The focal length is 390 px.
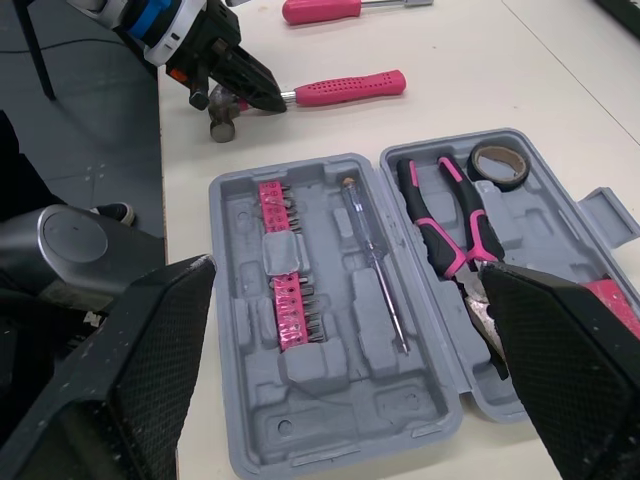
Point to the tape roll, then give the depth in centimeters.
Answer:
(501,163), 30.4 centimeters

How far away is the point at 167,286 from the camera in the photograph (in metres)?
0.073

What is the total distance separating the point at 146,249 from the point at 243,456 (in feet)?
0.938

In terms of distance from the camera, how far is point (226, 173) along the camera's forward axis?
0.294 m

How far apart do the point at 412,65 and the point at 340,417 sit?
13.23 inches

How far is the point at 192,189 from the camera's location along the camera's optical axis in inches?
12.43

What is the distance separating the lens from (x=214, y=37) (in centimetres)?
29.5

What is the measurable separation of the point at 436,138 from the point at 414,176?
69 millimetres

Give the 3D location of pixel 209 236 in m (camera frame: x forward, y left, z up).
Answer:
(0.289, 0.083, 0.005)

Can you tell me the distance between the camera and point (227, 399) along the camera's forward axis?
21.1 centimetres

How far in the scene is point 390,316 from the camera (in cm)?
23.5

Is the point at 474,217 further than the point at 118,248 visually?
No

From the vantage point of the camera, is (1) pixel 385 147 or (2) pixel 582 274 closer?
(2) pixel 582 274

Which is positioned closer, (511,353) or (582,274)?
(511,353)

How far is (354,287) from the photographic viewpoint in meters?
0.245

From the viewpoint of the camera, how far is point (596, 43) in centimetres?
40.9

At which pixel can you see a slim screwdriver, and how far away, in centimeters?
(375, 264), 25.4 centimeters

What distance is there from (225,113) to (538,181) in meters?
0.260

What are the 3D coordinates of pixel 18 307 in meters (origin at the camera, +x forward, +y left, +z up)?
(0.297, 0.232, -0.049)
